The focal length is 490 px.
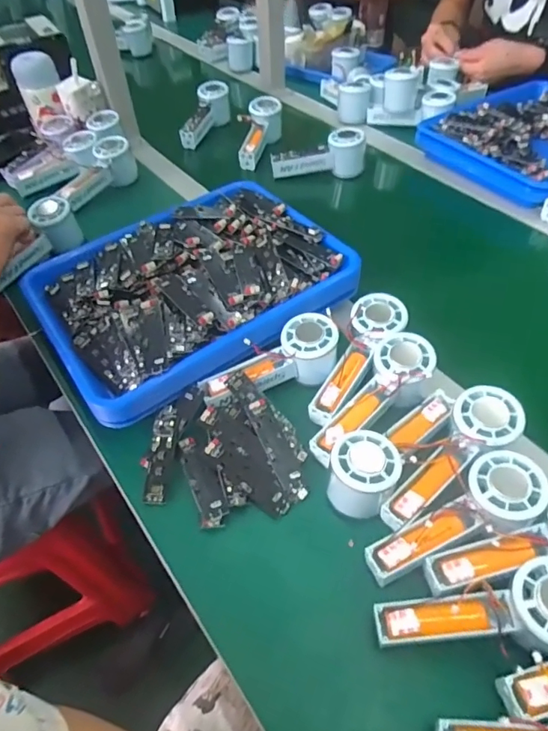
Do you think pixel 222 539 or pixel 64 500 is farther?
pixel 64 500

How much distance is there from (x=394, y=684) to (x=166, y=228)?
518mm

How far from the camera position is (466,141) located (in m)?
0.75

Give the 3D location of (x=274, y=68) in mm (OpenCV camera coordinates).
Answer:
(1, -610, 1000)

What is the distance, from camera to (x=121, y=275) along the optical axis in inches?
21.79

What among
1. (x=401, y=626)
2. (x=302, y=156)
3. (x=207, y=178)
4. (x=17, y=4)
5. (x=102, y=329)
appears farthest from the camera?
(x=17, y=4)

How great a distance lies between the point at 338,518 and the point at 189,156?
2.399 feet

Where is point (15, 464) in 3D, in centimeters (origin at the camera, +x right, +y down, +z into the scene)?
(-35.5, 13.6, 66.7)

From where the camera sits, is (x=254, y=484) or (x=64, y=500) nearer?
(x=254, y=484)

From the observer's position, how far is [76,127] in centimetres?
84.0

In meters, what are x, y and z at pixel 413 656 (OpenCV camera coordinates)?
(0.102, 0.212, 0.356)

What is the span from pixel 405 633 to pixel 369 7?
120.7 cm

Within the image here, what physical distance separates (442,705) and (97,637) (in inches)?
33.66

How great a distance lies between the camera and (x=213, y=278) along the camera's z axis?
0.53 m

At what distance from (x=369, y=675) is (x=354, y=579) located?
0.222 ft

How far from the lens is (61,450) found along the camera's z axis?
27.33 inches

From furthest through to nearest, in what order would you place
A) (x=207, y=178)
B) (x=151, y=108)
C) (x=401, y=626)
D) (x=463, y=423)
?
(x=151, y=108) > (x=207, y=178) > (x=463, y=423) > (x=401, y=626)

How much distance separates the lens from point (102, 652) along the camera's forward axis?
98.8cm

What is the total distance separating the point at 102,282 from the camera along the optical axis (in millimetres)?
555

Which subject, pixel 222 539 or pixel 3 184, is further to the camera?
pixel 3 184

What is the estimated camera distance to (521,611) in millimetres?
330

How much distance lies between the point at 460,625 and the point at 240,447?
0.742ft

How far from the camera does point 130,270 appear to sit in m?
0.55
